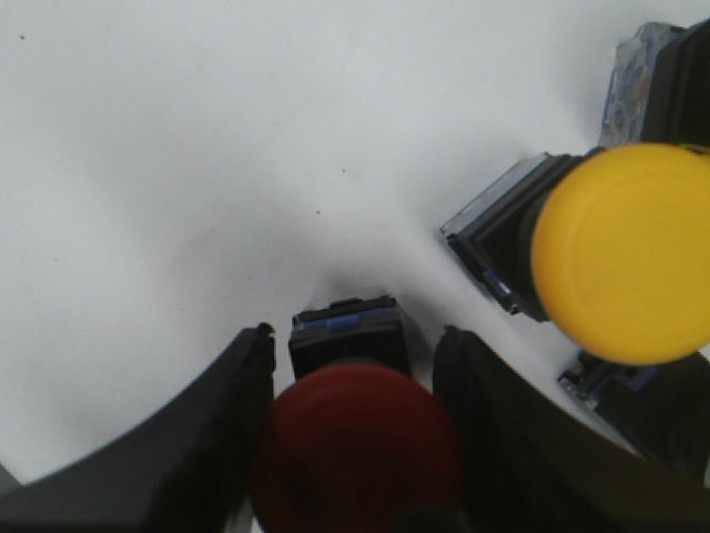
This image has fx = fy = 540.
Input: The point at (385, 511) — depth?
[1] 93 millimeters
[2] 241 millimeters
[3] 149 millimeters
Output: [1]
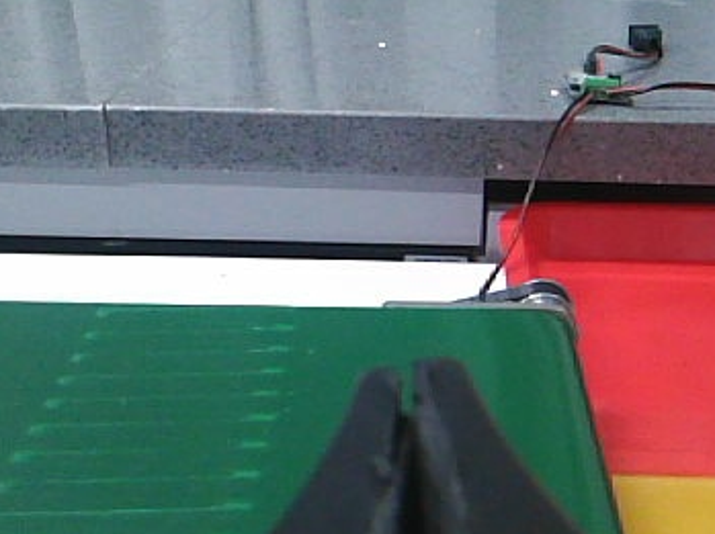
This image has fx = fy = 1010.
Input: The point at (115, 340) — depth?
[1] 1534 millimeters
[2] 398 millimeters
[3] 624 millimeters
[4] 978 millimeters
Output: [2]
